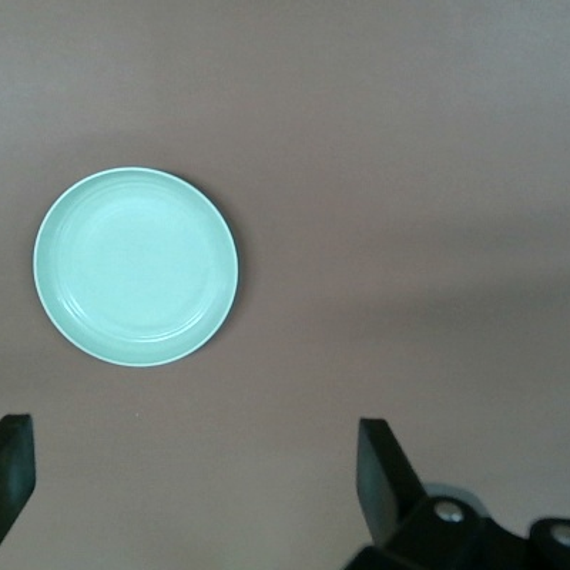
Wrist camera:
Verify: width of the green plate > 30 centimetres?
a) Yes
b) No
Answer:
b
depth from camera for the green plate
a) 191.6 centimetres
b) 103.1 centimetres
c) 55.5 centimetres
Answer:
c
